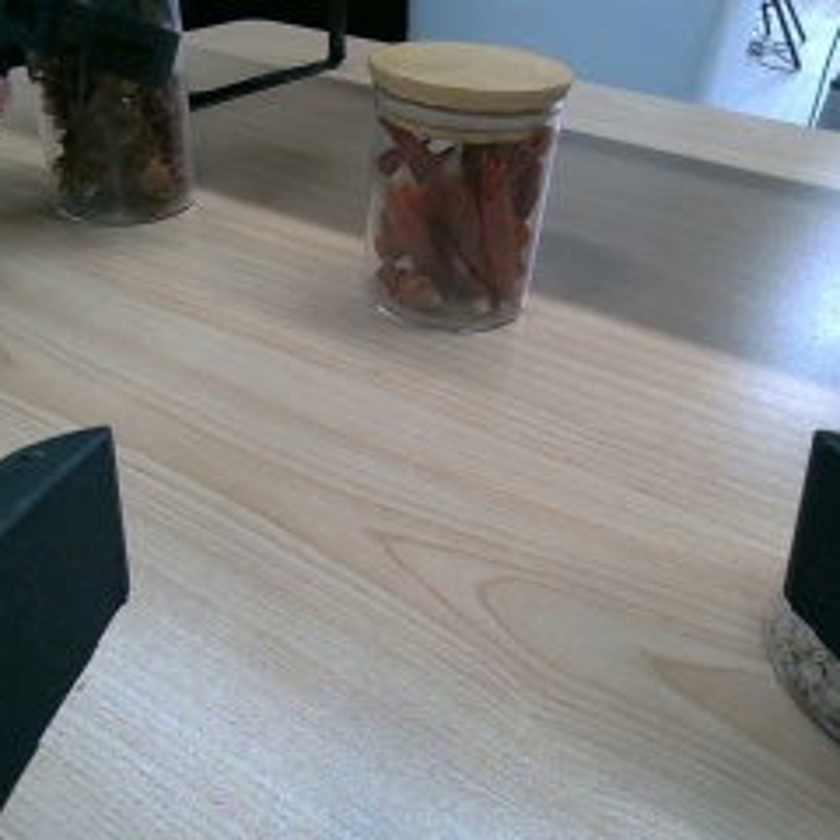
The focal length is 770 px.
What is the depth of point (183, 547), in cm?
14.7
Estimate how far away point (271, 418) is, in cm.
18.4
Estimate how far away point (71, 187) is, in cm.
26.6
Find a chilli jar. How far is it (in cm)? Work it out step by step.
Position in the image: (463, 187)
Opposite edges: (376, 187), (544, 187)
Size in pixels = 544 - 376 = 168 px
Actual size: about 4.6 cm
Depth = focal length * actual size / size in pixels = 770 * 4.6 / 168 = 21.1 cm
